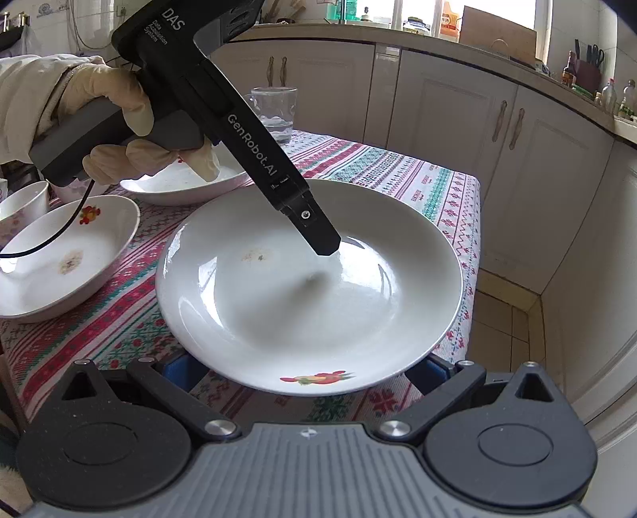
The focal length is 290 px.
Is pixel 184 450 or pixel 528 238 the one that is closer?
pixel 184 450

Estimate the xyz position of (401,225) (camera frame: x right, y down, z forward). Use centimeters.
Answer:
(6.3, -3.3, 19.3)

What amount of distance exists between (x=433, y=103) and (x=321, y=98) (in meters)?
0.40

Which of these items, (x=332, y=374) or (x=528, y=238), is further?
(x=528, y=238)

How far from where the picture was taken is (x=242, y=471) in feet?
0.14

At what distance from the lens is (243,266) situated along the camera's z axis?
0.18m

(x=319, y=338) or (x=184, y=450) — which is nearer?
(x=184, y=450)

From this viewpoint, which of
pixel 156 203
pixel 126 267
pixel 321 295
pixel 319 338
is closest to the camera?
pixel 319 338

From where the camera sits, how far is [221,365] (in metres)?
0.10

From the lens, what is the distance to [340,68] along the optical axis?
0.83 meters

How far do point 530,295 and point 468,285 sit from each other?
1002 mm

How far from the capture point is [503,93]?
2.008 ft

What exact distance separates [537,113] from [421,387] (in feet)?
3.11

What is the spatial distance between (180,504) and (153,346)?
15.5 centimetres

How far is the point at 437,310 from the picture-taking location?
0.445ft

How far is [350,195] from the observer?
213mm

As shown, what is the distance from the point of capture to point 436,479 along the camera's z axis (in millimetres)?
40

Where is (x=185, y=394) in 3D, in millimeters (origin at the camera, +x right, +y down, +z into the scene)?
(-33, 32, 69)

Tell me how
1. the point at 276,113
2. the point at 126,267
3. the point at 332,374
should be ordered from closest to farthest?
1. the point at 332,374
2. the point at 126,267
3. the point at 276,113

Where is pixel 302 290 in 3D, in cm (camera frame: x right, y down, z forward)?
(-0.3, 0.9, 17.2)

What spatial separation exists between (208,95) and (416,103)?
0.91 meters

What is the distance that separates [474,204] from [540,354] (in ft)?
2.45

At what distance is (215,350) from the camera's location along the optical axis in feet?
0.39
